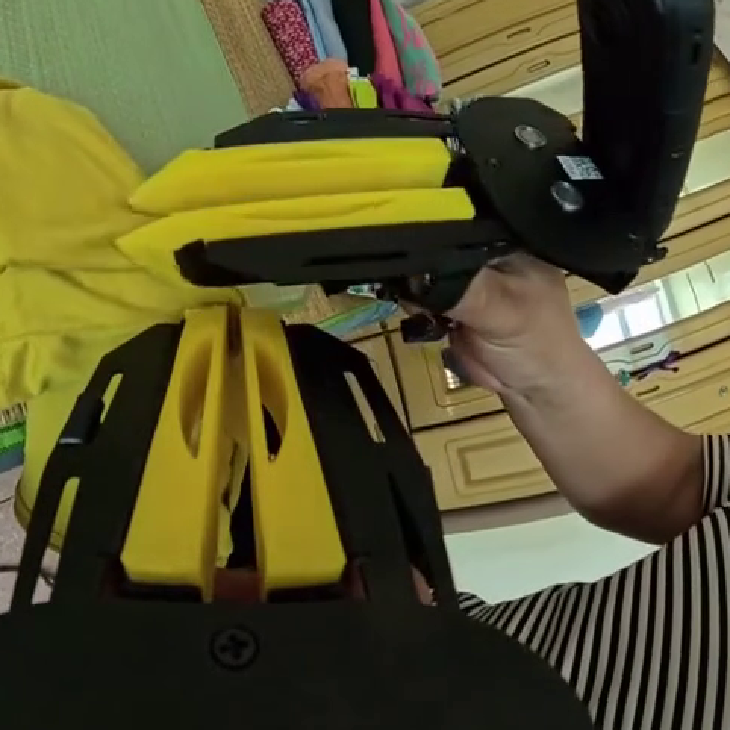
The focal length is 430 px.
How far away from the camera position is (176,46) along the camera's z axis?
1.671 feet

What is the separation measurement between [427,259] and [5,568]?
0.97 m

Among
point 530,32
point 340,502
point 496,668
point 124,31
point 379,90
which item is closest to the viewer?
point 496,668

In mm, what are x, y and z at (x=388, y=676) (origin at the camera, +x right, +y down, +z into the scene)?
(6, 41, 50)

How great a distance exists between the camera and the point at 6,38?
222 mm

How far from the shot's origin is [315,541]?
0.228 feet

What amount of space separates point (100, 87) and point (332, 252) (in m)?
0.45

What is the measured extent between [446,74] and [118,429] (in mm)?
1792

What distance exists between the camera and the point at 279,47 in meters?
1.02

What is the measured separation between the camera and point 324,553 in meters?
0.07

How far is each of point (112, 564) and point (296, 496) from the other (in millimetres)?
34

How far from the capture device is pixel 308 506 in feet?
0.24

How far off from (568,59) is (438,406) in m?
1.44

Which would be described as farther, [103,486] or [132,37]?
[132,37]

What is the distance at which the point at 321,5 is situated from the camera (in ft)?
3.29

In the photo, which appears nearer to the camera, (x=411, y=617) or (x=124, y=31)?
(x=411, y=617)

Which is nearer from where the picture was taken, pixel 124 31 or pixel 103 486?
pixel 103 486

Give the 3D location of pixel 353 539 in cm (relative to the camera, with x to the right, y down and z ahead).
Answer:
(-0.1, 3.0, 7.1)

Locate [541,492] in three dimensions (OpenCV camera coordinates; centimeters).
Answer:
(71.2, 49.6, 163.3)

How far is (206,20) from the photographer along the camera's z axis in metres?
0.64

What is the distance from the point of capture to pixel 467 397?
5.510ft

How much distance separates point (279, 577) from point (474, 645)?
32 mm

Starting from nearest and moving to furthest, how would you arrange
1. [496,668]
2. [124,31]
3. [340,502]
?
[496,668] < [340,502] < [124,31]
